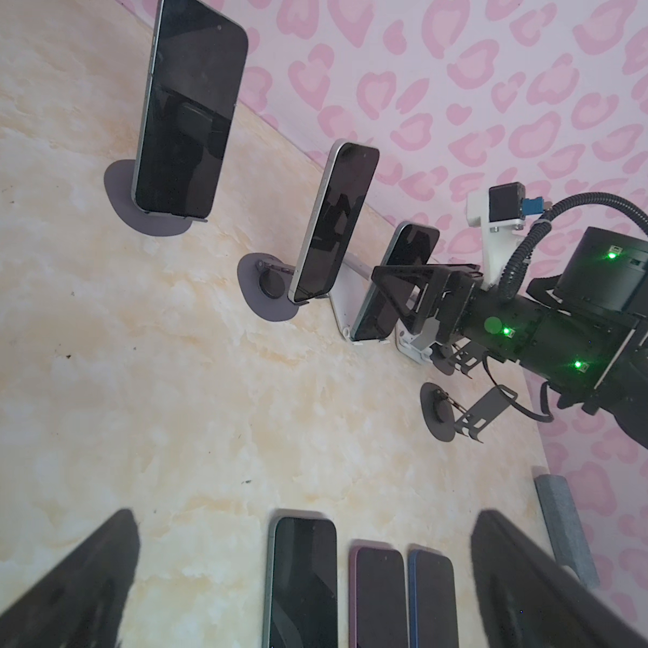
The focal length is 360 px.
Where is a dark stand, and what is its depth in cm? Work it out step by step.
Position in the image: (265, 275)
Edge pixels: (262, 253), (275, 321)
Size in the image = √((275 − 262)² + (321 − 253)²) = 69 px
Actual size ≈ 7.5 cm
Depth = focal length × actual size ÷ size in the image = 360 × 7.5 ÷ 69 = 39.1 cm
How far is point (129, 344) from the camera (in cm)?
29.7
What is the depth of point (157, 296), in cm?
32.9
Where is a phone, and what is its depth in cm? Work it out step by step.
Position in the image: (200, 46)
Edge pixels: (144, 101), (232, 114)
Size in the image = √((232 − 144)² + (114 − 101)²) = 89 px
Actual size ≈ 6.9 cm
Depth = focal length × actual size ÷ size in the image = 360 × 6.9 ÷ 89 = 27.9 cm
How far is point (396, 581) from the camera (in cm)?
36.2
